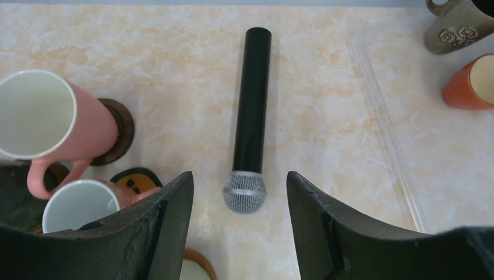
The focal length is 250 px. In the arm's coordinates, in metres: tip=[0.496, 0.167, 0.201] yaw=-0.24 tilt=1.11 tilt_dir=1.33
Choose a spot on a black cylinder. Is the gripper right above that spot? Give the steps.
Black cylinder: at (253, 100)
Spot straight below the gripper: (242, 188)
Gap right in the picture ~ 0.012 m
Gap up in the picture ~ 0.105 m
Picture right, in the arm's axes = (cos(yaw), sin(yaw)) = (cos(-0.24), sin(-0.24)) = (0.971, -0.238)
Picture up, in the arm's axes = (-sin(yaw), cos(yaw)) = (0.238, 0.971)
Move = gap right * picture right + gap up * picture up = 0.012 * (0.971, -0.238) + 0.105 * (0.238, 0.971) = (0.037, 0.099) m
Goal = tip + move = (0.496, 0.167) + (0.037, 0.099) = (0.533, 0.266) m
Length of the move = sqrt(0.037**2 + 0.099**2) = 0.106 m
Lined up (within 0.02 m)? 0.106 >= 0.02, so no
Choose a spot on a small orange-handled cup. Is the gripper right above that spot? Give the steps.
Small orange-handled cup: at (469, 88)
Spot straight below the gripper: (242, 188)
Gap right in the picture ~ 0.265 m
Gap up in the picture ~ 0.113 m
Picture right, in the arm's axes = (cos(yaw), sin(yaw)) = (cos(-0.24), sin(-0.24)) = (0.971, -0.238)
Picture up, in the arm's axes = (-sin(yaw), cos(yaw)) = (0.238, 0.971)
Move = gap right * picture right + gap up * picture up = 0.265 * (0.971, -0.238) + 0.113 * (0.238, 0.971) = (0.284, 0.047) m
Goal = tip + move = (0.496, 0.167) + (0.284, 0.047) = (0.780, 0.214) m
Length of the move = sqrt(0.284**2 + 0.047**2) = 0.288 m
Lined up (within 0.02 m)? 0.288 >= 0.02, so no
